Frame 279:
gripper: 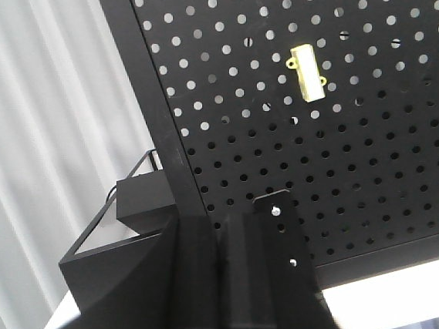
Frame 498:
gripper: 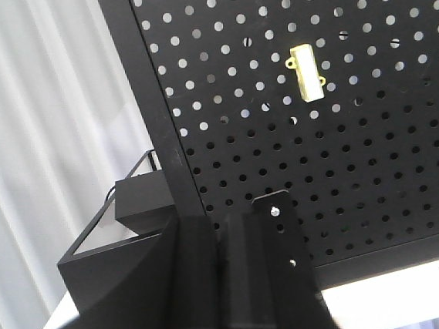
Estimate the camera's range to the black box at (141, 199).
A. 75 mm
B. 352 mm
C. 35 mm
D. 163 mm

B.

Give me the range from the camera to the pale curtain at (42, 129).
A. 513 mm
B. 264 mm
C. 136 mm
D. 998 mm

D.

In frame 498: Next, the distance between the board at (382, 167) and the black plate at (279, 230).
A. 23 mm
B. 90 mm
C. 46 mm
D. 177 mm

B.

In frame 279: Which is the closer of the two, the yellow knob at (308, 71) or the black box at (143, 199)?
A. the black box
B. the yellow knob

B.

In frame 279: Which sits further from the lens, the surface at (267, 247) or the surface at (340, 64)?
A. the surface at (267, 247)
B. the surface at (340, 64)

B.

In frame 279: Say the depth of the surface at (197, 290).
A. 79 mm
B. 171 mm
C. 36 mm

A.

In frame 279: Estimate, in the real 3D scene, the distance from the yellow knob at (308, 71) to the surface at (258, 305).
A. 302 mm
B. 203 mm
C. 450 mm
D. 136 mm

B.

